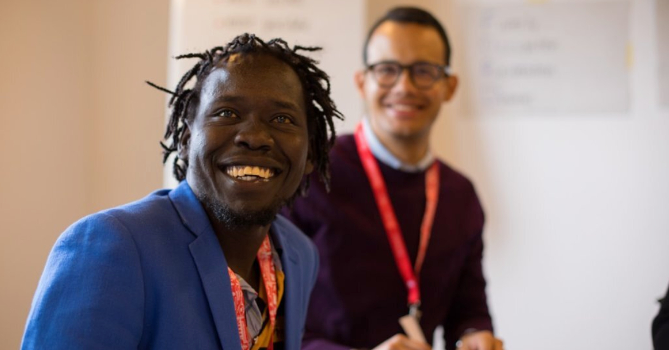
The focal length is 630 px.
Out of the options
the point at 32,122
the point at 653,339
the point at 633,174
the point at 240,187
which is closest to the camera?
the point at 240,187

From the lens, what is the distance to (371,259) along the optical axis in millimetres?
2098

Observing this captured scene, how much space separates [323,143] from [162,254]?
1.74ft

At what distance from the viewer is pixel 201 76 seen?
51.1 inches

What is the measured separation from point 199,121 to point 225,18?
1.67 m

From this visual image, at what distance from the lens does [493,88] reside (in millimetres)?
3195

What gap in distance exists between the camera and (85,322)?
977 millimetres

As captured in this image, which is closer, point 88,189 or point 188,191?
point 188,191

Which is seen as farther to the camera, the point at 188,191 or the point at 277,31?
the point at 277,31

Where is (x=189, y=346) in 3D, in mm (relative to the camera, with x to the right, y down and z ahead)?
(-261, 308, 1132)

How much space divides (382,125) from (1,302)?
1558 mm

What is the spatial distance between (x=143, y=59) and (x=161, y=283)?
2008 millimetres

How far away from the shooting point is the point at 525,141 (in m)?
3.17

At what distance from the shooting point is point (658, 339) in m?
1.81

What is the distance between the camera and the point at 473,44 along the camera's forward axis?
3.20 metres

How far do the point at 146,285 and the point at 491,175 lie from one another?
2397mm

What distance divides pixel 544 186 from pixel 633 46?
0.80 metres

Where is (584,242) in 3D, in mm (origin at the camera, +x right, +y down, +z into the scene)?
(1240, 337, 3119)

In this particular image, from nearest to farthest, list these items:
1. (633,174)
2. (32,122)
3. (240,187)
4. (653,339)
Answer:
1. (240,187)
2. (653,339)
3. (32,122)
4. (633,174)

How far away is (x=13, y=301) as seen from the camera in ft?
7.82

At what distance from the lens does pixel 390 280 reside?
2.09 metres

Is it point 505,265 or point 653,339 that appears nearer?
point 653,339

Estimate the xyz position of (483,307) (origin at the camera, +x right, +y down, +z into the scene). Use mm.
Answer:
(516, 460, 2182)
